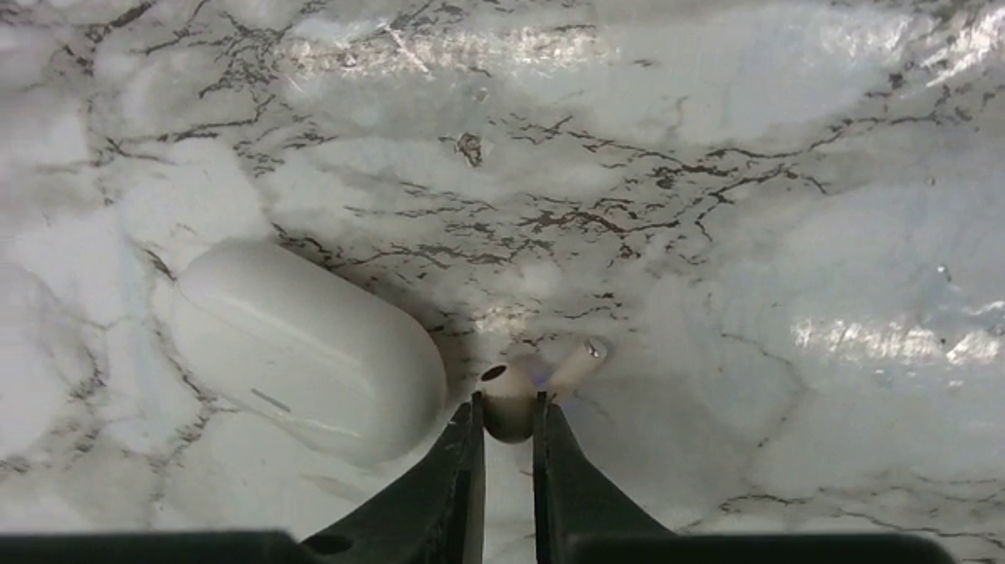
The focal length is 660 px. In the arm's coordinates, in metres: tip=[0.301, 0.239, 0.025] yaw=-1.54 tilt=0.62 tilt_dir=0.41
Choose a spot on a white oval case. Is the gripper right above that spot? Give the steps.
White oval case: pixel (310, 350)
Spot straight below the gripper: (526, 404)
Offset right in the picture ≈ -0.040 m
Offset up in the picture ≈ 0.019 m
Picture right, in the arm's axes = (cos(yaw), sin(yaw)) = (cos(-1.54), sin(-1.54)) = (0.031, -1.000)
Picture up, in the arm's axes = (-sin(yaw), cos(yaw)) = (1.000, 0.031)
Move = offset right · picture right + offset up · picture up = -0.040 · (0.031, -1.000) + 0.019 · (1.000, 0.031) = (0.018, 0.041) m
New position = tip + move = (0.301, 0.239) + (0.018, 0.041) = (0.319, 0.280) m
Length of the move = √(0.018² + 0.041²) = 0.045 m
Lined up (within 0.02 m)? 0.045 ≥ 0.02, so no
